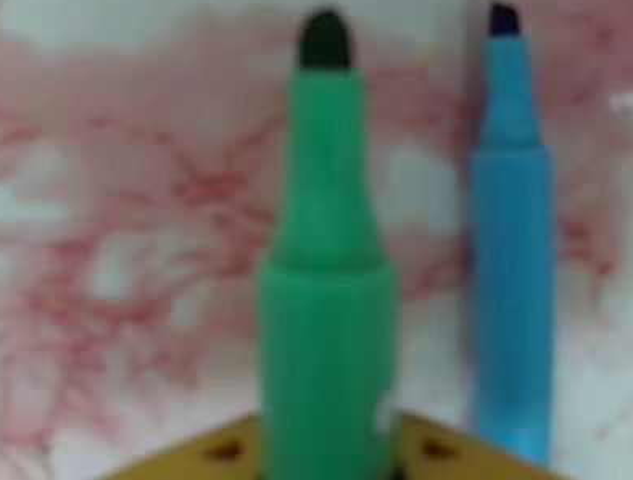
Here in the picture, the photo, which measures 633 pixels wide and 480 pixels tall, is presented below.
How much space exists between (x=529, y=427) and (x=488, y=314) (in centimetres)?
2.4

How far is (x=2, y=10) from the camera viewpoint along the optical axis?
0.370 ft

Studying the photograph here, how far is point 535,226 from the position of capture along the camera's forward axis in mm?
112

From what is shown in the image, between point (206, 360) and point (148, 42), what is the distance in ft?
0.197

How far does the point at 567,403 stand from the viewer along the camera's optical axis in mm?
133

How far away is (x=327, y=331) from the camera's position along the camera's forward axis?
6.4 cm

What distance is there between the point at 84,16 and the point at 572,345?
0.380 ft

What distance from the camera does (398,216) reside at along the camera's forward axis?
0.124 m

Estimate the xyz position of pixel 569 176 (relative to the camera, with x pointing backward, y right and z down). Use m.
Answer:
(-0.124, 0.049, -0.011)

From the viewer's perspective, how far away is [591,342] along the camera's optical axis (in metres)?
0.131

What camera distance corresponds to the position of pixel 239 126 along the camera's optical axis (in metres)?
0.119

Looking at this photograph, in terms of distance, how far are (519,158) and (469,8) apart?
0.031 metres

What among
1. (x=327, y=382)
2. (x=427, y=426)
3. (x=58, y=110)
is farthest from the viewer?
(x=58, y=110)

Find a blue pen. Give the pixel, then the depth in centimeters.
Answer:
(514, 202), 11.1 centimeters

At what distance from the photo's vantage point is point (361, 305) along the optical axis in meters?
0.064

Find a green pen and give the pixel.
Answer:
(324, 187)

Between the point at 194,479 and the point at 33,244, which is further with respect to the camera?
the point at 33,244

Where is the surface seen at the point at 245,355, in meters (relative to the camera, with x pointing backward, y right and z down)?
(-0.127, -0.014, 0.022)

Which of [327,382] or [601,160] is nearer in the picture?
[327,382]
